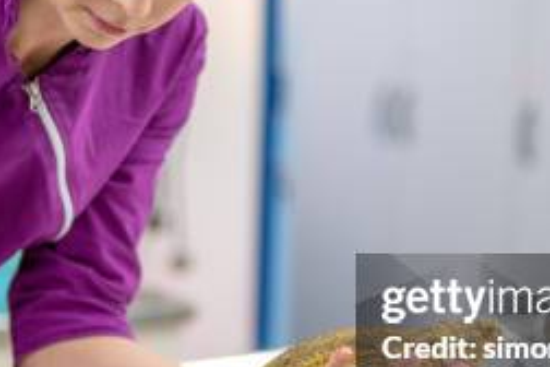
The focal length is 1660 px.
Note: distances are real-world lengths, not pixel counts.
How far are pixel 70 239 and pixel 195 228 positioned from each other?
81.6 inches

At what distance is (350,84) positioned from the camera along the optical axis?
5.33 meters

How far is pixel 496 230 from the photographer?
16.5 feet

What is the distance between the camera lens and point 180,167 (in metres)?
3.92

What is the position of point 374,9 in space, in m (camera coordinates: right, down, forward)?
(0.31, -0.55, 5.24)

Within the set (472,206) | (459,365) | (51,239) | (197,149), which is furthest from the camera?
(472,206)

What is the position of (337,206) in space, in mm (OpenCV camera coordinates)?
(205, 75, 5464)

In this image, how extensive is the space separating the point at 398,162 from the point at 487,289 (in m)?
3.72

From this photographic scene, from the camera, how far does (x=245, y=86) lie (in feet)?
13.0

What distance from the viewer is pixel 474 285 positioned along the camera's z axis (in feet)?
5.07

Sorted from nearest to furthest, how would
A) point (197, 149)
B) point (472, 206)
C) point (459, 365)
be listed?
point (459, 365), point (197, 149), point (472, 206)

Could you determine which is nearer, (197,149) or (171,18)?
(171,18)

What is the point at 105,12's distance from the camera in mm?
1530

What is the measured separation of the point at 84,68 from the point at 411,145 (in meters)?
3.56

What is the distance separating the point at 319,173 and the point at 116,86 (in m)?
3.71

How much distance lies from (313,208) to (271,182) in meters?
1.50

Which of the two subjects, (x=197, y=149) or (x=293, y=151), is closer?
(x=197, y=149)

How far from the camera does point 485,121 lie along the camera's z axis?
16.4ft

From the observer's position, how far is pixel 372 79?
5.26m

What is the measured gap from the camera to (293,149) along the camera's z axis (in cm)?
556

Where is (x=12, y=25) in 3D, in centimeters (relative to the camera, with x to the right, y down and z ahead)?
(-26, -15, 161)

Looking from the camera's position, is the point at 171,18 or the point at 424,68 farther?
the point at 424,68

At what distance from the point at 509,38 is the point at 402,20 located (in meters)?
0.40
